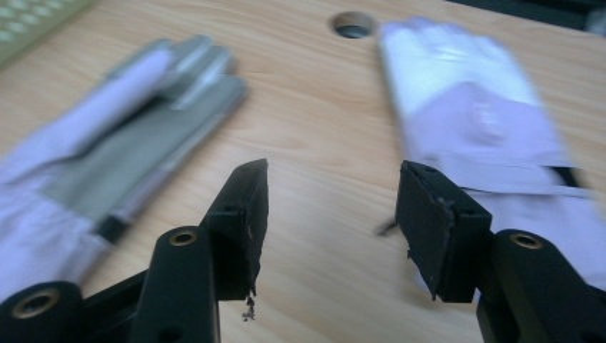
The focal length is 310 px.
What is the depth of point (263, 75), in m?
0.290
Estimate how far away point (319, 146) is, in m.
0.245
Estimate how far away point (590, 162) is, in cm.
23.1
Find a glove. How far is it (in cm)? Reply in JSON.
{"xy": [85, 173], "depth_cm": 20.2}
